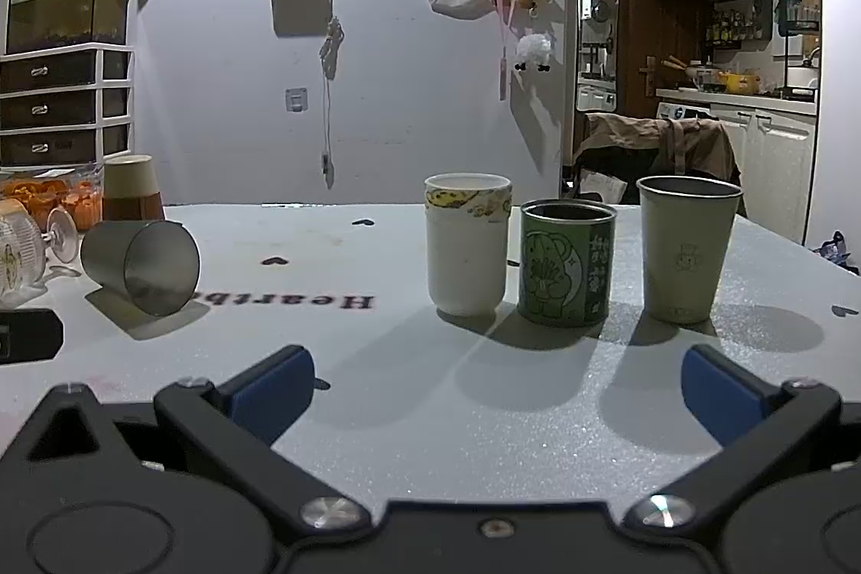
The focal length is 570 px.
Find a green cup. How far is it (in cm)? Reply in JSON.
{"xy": [564, 235], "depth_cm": 40.0}
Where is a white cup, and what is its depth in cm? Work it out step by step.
Position in the image: (466, 207)
Endpoints: (468, 173), (468, 316)
Apparent size = 316 - 173 = 143 px
Physical size ~ 10.7 cm
Distance = focal length * physical size / apparent size = 570 * 10.7 / 143 = 42.7 cm
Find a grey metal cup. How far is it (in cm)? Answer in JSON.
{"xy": [147, 263], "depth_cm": 37.6}
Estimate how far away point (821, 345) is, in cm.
37.0
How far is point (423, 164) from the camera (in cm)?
138.5
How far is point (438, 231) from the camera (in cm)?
41.1
